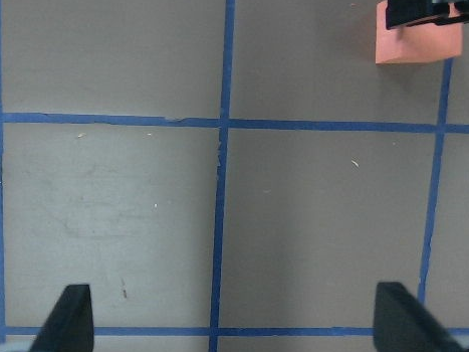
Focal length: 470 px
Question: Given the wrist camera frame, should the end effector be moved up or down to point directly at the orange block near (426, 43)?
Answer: Up

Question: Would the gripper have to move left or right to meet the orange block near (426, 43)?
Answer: Right

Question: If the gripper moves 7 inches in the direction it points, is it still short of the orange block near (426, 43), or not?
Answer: Yes

